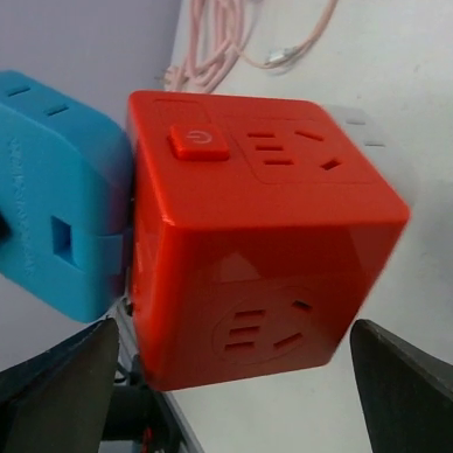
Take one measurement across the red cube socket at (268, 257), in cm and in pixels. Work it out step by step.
Real span ≈ 7.6 cm
Edge pixels: (268, 98), (269, 373)
Span in pixels = √((269 − 268)² + (373 − 98)²) = 275 px
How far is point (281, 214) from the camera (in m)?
0.093
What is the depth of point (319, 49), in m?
0.316
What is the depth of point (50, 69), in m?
0.668
